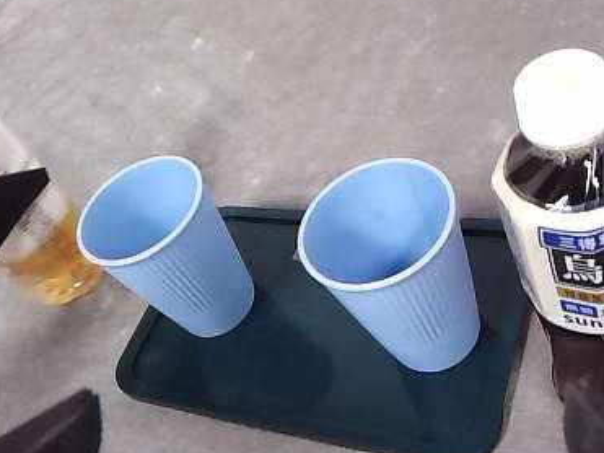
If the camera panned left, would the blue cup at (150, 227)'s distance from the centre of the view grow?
no

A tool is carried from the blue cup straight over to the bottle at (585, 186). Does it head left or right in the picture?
right

